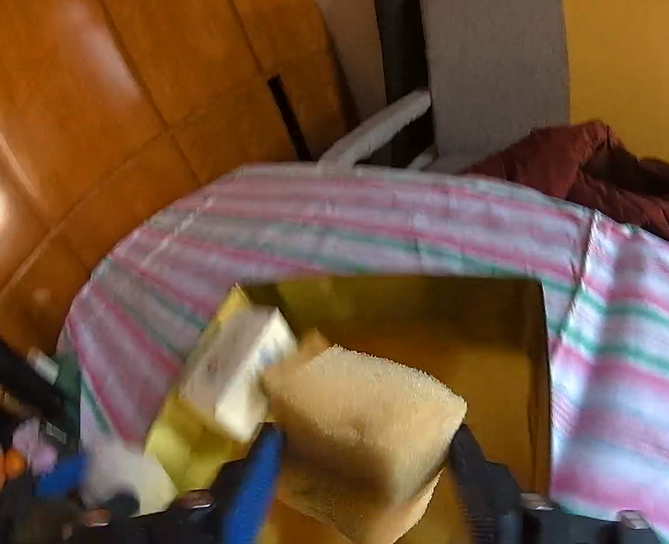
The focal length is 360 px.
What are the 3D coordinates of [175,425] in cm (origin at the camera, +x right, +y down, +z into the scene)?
(-13.7, 12.2, 26.1)

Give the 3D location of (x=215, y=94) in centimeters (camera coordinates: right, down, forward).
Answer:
(-35.5, -53.8, 93.5)

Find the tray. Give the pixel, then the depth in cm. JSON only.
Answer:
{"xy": [540, 394], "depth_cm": 17.5}

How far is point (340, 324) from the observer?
0.32 metres

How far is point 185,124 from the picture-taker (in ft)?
2.92

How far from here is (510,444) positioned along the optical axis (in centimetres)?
19.1

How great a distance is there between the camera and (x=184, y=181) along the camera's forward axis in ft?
3.06

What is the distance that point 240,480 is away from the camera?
0.264 ft

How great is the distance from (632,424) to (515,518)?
19.3cm

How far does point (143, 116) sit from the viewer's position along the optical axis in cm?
79.1

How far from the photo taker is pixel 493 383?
229mm

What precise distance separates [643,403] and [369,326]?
0.24 m

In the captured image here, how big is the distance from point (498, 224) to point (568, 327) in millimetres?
152

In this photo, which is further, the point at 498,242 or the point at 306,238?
the point at 306,238

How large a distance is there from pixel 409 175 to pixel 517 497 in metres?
0.47

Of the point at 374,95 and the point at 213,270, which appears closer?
the point at 213,270

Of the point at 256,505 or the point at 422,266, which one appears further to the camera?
the point at 422,266

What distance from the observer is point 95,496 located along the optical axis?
134 mm
